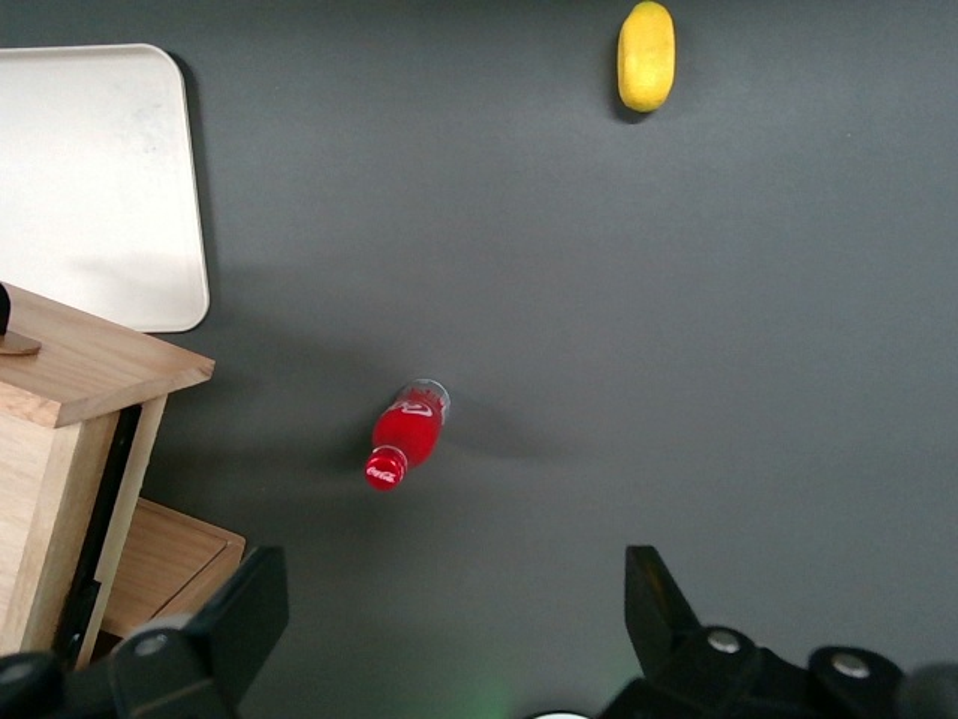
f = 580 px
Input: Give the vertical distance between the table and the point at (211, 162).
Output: About 0.000m.
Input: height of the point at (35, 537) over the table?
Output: About 0.297m.
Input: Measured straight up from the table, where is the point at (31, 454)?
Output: About 0.298m.
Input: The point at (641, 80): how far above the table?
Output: About 0.061m.
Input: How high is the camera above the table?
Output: About 0.577m.
